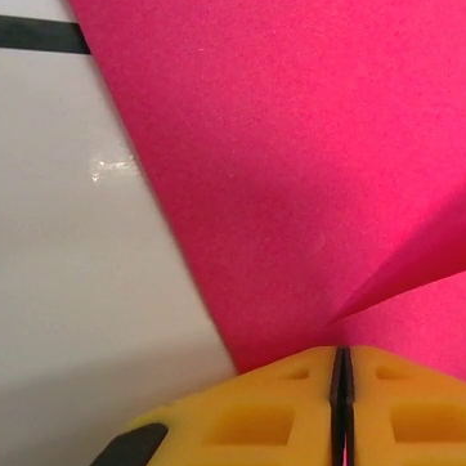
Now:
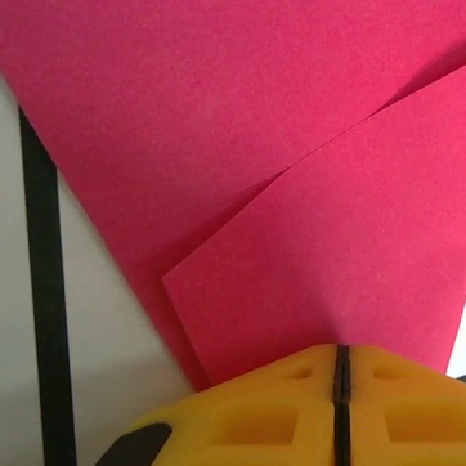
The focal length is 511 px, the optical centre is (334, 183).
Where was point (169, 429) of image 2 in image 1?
on the gripper
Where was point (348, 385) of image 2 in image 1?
on the gripper
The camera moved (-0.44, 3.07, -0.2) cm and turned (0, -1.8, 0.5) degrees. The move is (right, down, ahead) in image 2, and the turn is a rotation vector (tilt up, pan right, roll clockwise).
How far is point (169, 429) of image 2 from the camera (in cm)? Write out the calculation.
Match in image 1: it moves with the camera, so can't triangulate
Estimated depth ≈ 6.2 cm
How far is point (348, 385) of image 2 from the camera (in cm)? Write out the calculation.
Match in image 1: it moves with the camera, so can't triangulate
Estimated depth ≈ 7.3 cm
